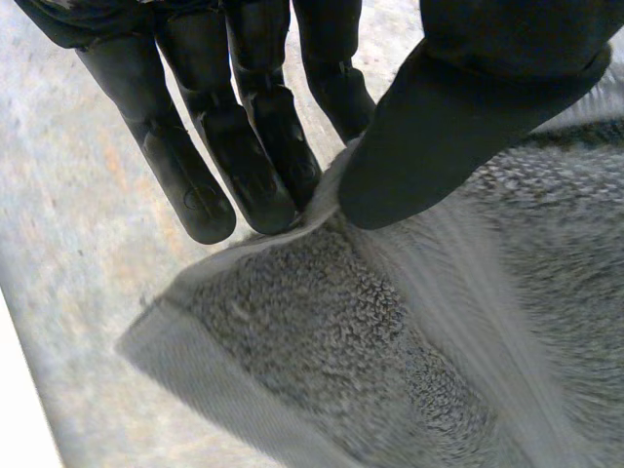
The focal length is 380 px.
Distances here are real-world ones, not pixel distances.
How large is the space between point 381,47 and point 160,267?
1.688ft

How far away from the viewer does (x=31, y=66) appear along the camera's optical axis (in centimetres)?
65.6

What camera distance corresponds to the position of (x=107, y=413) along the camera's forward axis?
0.59 metres

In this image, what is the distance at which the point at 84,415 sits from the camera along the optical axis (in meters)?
0.58

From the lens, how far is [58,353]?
0.59 meters

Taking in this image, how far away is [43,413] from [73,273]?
0.21m

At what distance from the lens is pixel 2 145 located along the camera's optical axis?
2.077 feet

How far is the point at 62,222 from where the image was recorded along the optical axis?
0.62 m

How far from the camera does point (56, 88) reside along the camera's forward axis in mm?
654

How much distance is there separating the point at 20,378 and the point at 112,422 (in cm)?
15.0

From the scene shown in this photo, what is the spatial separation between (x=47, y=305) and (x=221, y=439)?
34.9 cm

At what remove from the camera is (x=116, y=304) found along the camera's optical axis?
0.61m

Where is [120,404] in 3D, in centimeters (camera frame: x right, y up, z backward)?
(-30.1, -26.1, -59.3)

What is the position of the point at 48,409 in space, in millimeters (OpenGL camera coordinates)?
(-405, -265, -580)

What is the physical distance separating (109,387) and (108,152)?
0.38 meters

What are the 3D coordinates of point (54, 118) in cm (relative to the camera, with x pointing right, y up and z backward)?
(-44.1, 20.3, -64.6)

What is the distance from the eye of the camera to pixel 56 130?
644 millimetres

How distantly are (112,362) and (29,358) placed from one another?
0.407 feet
